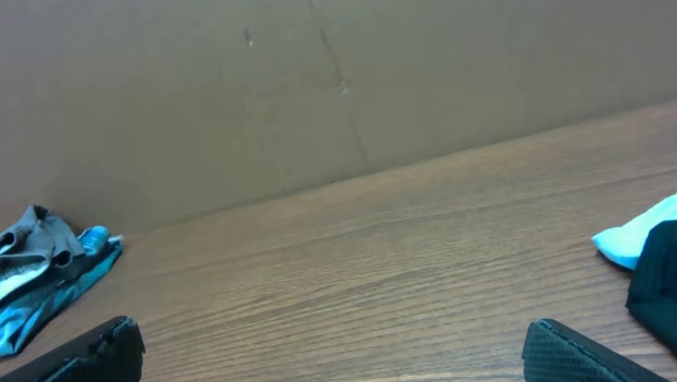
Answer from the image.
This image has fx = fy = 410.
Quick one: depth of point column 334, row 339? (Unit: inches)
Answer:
14.2 in.
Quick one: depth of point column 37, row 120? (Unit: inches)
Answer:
26.2 in.
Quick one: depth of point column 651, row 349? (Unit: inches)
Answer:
10.5 in.
